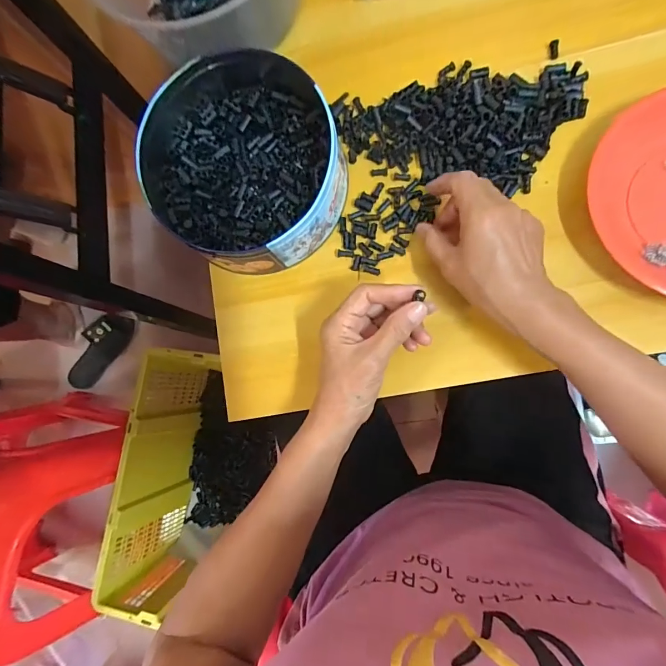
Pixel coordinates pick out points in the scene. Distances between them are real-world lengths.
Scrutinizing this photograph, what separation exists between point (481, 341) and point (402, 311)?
0.100 meters

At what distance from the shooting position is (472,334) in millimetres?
359

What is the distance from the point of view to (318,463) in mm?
309

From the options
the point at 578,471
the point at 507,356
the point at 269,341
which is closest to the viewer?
the point at 507,356

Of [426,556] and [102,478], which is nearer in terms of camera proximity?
[426,556]

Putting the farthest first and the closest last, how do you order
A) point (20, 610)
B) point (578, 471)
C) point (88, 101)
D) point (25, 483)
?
point (20, 610)
point (25, 483)
point (88, 101)
point (578, 471)

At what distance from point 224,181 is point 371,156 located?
0.507 ft

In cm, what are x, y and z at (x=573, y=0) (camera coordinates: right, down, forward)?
(24.8, -34.3, 39.1)

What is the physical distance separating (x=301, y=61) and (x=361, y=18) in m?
0.082

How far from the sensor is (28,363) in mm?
1213

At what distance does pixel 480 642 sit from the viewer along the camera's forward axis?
17.6 cm

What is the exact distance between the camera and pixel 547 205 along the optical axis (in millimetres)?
362

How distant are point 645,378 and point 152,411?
2.502 ft

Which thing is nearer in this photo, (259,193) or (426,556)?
(426,556)

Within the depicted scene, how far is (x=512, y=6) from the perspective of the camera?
15.70 inches

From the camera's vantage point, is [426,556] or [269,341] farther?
[269,341]

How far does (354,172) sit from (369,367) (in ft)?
0.701

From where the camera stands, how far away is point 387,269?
0.376m

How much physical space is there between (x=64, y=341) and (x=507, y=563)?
1.065 metres

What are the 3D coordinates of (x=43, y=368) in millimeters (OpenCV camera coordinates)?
(-957, 117, 1253)

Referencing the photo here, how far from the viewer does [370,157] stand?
1.279 ft

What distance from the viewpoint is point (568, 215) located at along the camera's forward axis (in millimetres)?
359

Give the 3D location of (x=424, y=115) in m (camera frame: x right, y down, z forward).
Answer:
(0.089, -0.212, 0.371)
